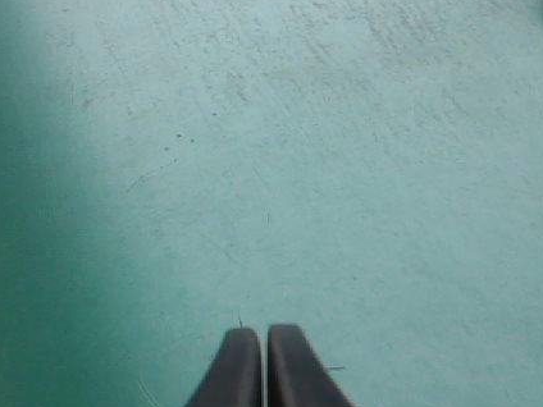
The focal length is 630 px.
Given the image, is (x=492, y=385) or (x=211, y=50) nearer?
(x=492, y=385)

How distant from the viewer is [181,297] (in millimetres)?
329

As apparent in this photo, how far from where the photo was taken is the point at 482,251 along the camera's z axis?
33.7 cm

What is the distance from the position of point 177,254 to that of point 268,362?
0.827 ft

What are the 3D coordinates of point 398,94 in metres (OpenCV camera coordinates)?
(0.086, -0.074, 0.429)

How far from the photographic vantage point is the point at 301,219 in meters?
0.360

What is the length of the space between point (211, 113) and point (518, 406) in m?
0.258

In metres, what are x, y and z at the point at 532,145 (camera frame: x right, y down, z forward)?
(0.156, -0.035, 0.386)

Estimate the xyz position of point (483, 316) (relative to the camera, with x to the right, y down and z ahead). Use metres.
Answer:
(0.102, 0.055, 0.311)

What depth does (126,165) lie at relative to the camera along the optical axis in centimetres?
39.8

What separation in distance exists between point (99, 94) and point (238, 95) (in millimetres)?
101

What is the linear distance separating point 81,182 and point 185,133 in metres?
0.074

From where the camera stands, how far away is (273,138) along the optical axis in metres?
0.408

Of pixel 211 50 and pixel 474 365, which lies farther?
pixel 211 50

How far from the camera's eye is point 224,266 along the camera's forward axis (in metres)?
0.340

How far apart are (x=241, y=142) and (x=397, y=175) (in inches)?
3.99

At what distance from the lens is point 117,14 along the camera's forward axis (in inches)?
20.52

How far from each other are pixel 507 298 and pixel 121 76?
30.5 centimetres

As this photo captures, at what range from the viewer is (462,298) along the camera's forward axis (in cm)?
31.8

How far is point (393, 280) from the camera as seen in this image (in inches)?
12.92

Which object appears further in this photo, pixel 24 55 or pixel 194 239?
pixel 24 55
